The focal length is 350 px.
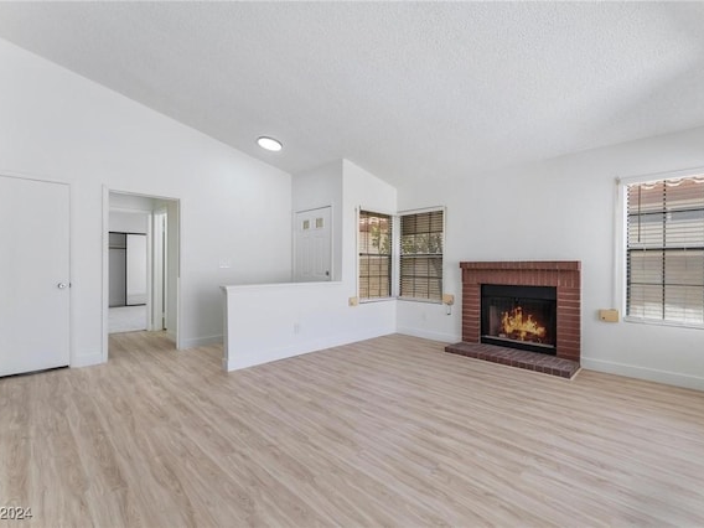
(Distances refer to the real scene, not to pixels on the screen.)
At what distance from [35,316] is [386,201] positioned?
4650 millimetres

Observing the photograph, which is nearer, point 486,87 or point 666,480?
point 666,480

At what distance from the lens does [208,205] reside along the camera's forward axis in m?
5.09

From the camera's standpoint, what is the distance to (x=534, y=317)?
4.39 metres

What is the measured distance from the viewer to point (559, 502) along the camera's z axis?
1732 millimetres

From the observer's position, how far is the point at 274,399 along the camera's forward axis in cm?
308

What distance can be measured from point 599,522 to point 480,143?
360 cm

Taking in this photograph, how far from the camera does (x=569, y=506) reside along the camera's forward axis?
5.60 feet

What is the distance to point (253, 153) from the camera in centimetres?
538

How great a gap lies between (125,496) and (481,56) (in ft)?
12.1

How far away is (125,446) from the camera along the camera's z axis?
2.31 meters

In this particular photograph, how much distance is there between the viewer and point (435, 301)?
5.35 metres

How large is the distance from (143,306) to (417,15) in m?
9.55

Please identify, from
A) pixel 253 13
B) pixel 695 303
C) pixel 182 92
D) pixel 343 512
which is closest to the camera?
pixel 343 512

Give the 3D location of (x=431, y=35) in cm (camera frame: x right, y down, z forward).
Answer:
(61, -174, 268)

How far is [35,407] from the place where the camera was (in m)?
2.98

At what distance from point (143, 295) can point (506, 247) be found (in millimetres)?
9447

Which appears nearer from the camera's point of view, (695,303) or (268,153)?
(695,303)

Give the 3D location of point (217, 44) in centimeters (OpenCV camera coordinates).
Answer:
(-119, -195, 315)

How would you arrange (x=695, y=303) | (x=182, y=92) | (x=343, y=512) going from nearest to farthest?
(x=343, y=512), (x=695, y=303), (x=182, y=92)

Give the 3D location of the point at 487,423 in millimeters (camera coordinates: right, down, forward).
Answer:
(1008, 1181, 2599)

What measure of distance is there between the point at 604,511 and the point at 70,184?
5.40m

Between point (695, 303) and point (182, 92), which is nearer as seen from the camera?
point (695, 303)
